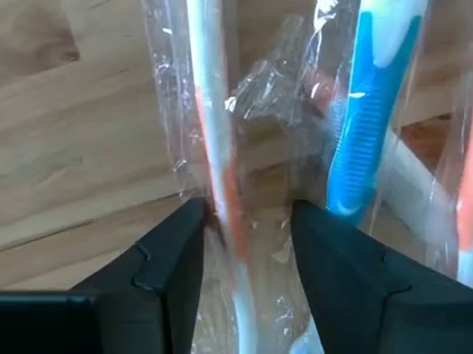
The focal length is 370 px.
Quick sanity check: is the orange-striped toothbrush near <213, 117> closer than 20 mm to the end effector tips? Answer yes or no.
no
